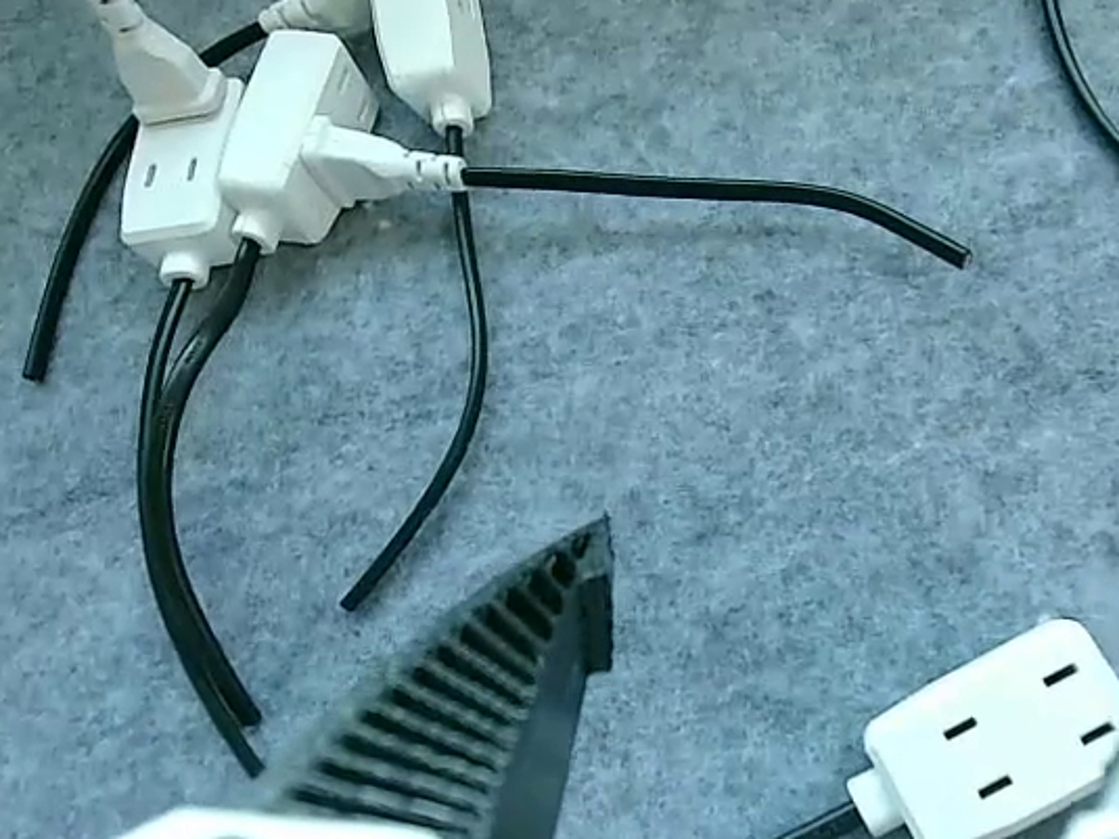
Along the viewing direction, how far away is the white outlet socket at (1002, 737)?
approx. 18.0 cm
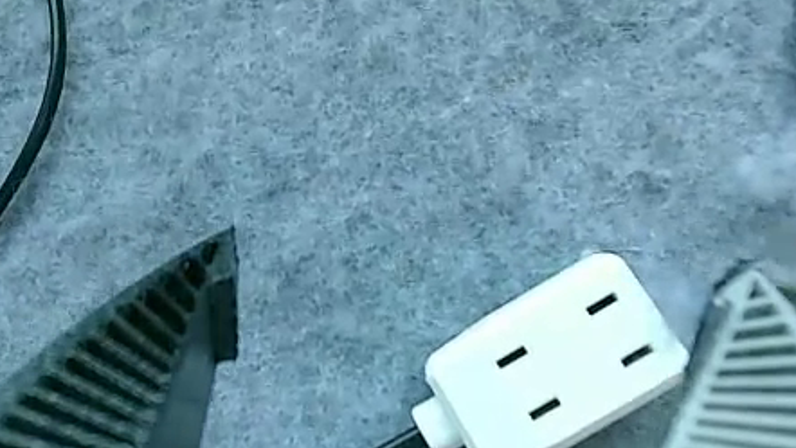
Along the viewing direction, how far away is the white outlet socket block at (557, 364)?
approx. 16.9 cm
